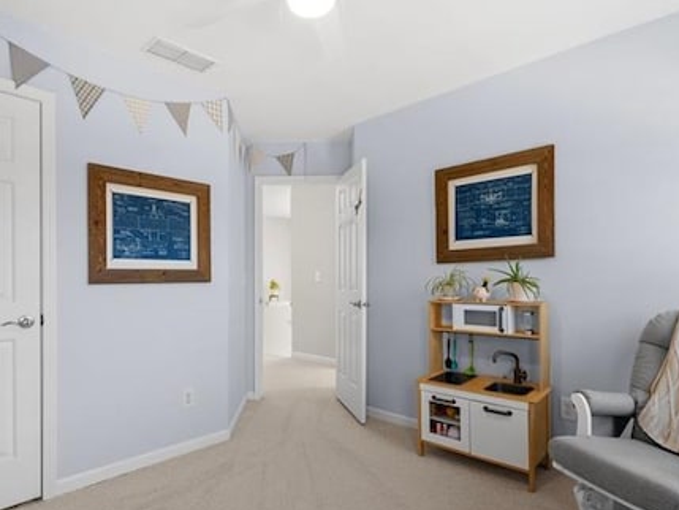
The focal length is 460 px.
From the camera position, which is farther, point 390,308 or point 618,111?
point 390,308

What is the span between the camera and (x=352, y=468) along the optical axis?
263cm

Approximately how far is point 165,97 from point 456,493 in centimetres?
275

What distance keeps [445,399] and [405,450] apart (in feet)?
1.53

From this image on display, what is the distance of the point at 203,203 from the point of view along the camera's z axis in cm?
294

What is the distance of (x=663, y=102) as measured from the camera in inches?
94.0

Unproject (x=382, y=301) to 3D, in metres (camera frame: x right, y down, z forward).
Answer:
(0.32, 0.36, 3.59)

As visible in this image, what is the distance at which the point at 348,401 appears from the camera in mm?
3703

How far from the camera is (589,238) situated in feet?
8.59

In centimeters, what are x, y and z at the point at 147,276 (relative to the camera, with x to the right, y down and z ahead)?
(-112, 13, 262)

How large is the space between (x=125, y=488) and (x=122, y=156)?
1.78 m

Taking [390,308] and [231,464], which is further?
[390,308]

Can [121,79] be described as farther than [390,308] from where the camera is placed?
No

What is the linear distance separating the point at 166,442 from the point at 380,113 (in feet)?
8.94

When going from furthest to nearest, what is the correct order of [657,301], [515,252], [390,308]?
1. [390,308]
2. [515,252]
3. [657,301]

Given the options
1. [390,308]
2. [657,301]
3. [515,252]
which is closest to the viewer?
[657,301]

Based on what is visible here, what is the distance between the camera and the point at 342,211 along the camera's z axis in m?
3.86

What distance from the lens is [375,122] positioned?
12.0ft

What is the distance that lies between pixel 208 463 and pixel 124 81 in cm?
225

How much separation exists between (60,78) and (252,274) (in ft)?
7.17

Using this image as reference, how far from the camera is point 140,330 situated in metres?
2.60

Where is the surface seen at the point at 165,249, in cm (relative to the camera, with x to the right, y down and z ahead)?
(-106, -3, 273)

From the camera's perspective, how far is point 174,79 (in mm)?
2819
